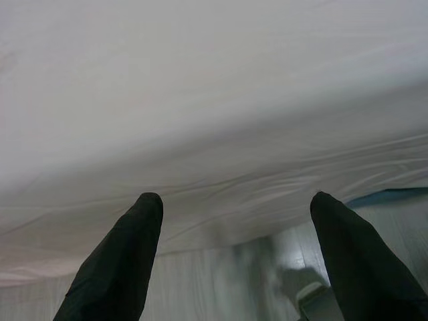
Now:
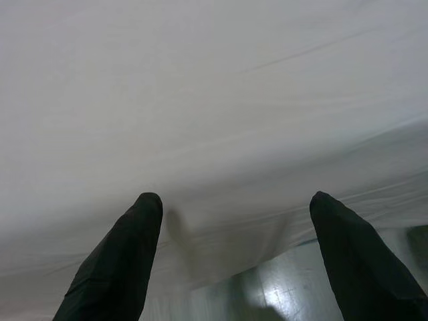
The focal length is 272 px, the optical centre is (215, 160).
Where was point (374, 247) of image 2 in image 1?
on the gripper
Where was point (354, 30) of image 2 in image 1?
out of view
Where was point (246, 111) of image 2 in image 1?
[326, 25]
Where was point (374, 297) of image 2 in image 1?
on the gripper
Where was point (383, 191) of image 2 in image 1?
out of view
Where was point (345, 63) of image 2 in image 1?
out of view
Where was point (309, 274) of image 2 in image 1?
hidden
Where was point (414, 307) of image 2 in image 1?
on the gripper
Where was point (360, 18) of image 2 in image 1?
out of view
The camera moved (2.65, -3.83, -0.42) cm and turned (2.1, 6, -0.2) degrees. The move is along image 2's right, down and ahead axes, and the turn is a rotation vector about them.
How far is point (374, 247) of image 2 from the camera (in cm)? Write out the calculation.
In image 1: it moves with the camera, so can't triangulate
Depth ~ 6.9 cm
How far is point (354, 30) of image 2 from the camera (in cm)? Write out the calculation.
In image 1: out of view, so can't triangulate
Depth ~ 16.6 cm
